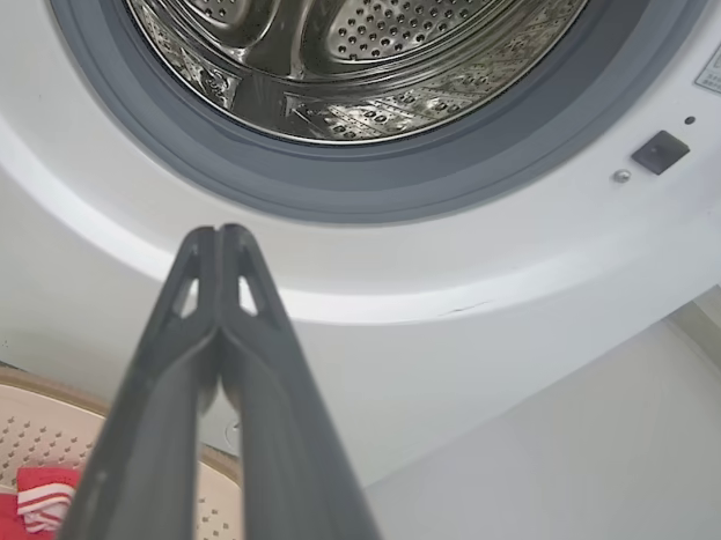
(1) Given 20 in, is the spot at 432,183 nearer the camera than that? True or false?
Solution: True
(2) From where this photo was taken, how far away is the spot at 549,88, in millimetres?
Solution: 358
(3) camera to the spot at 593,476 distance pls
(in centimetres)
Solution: 99.1
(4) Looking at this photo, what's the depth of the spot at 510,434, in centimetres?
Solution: 93.7
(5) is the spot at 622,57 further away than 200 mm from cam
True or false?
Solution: True
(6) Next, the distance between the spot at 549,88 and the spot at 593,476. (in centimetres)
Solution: 79.3
